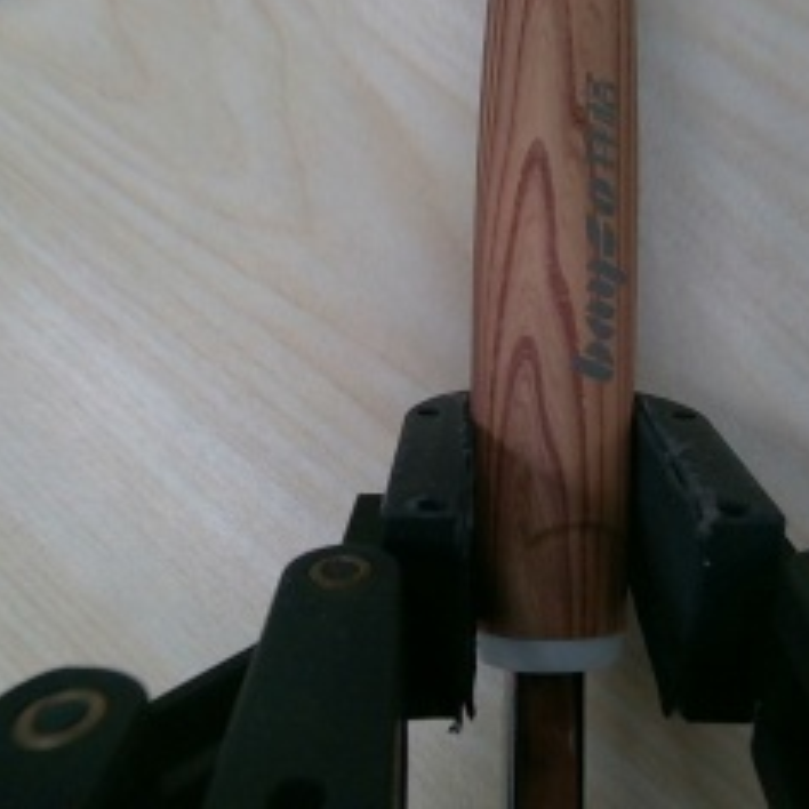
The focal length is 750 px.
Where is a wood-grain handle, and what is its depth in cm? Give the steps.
Location: (560, 94)
Edges: (473, 326), (630, 330)
Span in the image = sqrt((630 - 473)^2 + (330 - 326)^2) = 157 px
Actual span ≈ 1.8 cm
Depth = focal length * actual span / span in the image = 750 * 1.8 / 157 = 8.6 cm
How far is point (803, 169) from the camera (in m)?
0.111
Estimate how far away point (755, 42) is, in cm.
11.2
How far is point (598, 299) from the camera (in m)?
0.085
